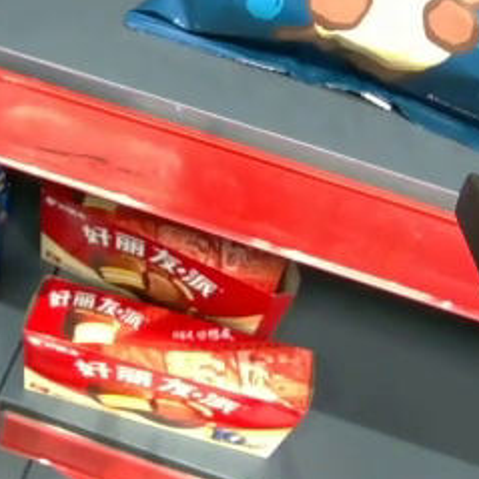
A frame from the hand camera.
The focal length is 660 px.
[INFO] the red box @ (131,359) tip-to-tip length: 233 mm
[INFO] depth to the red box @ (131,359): 522 mm
